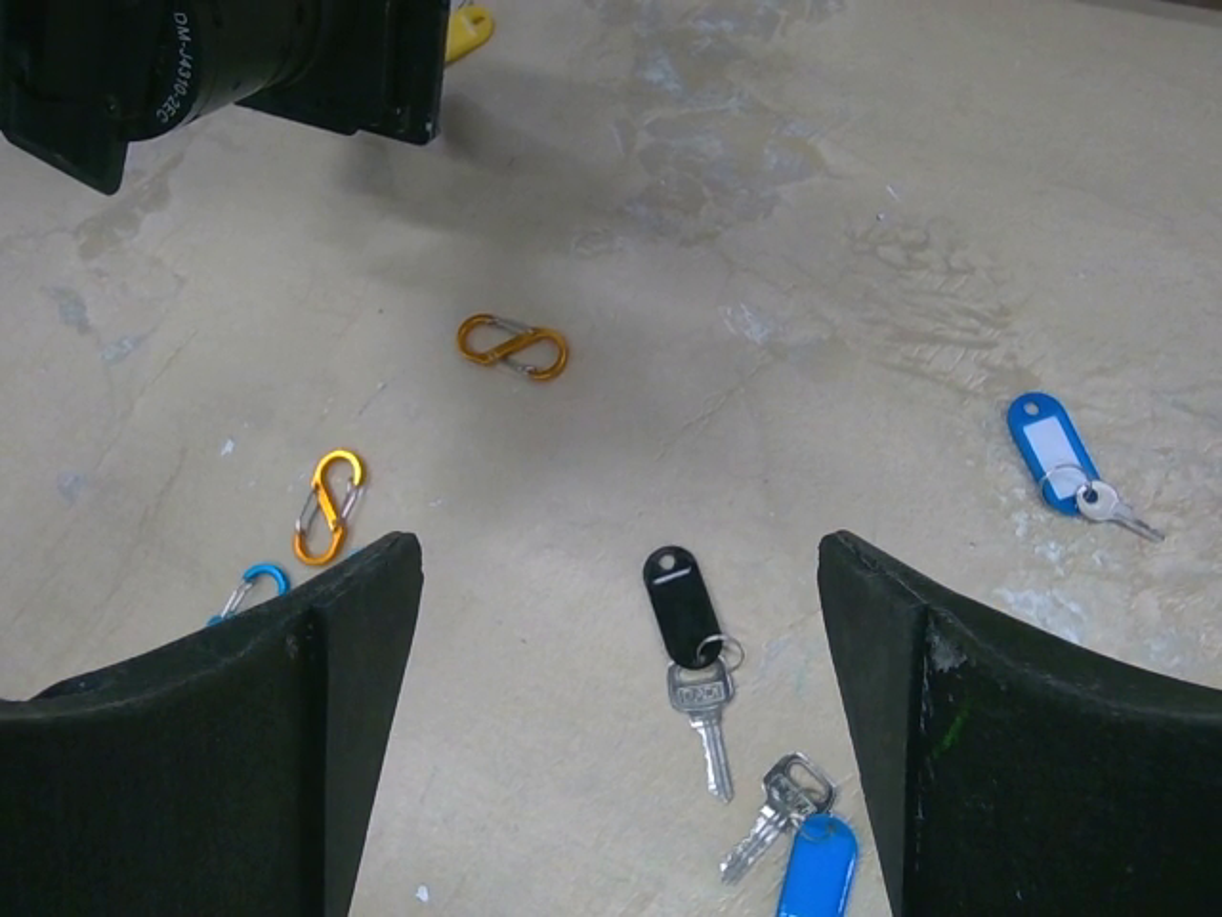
If detections are sorted by top-left-origin y in descending order, which comes first, the black-tagged key at pixel (680, 600) or the blue tag at pixel (816, 887)? The blue tag
If the camera were level and pointing due north, would the blue tag at pixel (816, 887) be toward the west or east? East
